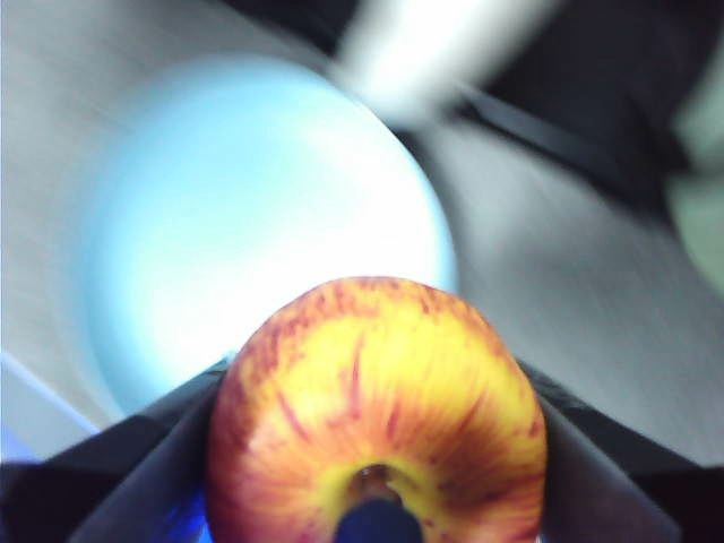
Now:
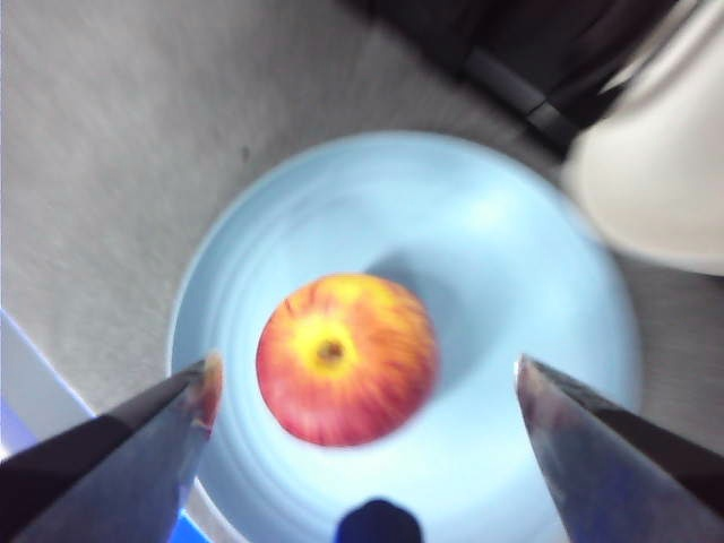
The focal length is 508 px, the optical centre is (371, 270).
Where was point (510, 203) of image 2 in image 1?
[334, 120]
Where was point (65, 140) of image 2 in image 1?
out of view
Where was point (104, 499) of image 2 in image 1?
on the gripper
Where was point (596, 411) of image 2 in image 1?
on the gripper
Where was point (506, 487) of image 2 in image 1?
hidden
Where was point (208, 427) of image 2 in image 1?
on the gripper
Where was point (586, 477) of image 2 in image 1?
on the gripper
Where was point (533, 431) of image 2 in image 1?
on the gripper
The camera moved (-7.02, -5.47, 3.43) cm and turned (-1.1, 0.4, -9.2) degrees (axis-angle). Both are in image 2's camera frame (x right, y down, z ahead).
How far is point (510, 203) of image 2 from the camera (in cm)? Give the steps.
Same point in image 1: (334, 120)
Lens distortion: small
Corrected for the turn = (334, 120) rotated by (1.1, -0.4, 9.2) degrees = (356, 105)
Parallax in x = 356 − 510 = -154 px
Pixels from centre = 356 − 371 = -15 px
Depth = (focal length × move right − pixels from centre × move ahead) / parallax = (508 × (-7.02) − (-15) × 3.43) / (-154) = (-3566.16 − (-51.45)) / (-154) = -3514.71 / (-154) = 22.8 cm
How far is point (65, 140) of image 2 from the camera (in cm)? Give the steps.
Same point in image 1: out of view, so can't triangulate
Estimated depth ≈ 28.0 cm
